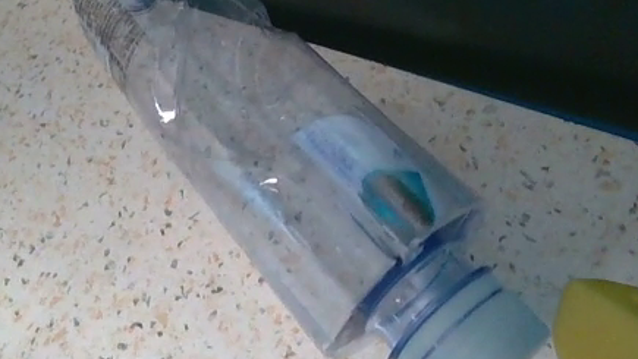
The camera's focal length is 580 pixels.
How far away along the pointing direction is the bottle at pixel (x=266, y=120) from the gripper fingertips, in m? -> 0.06
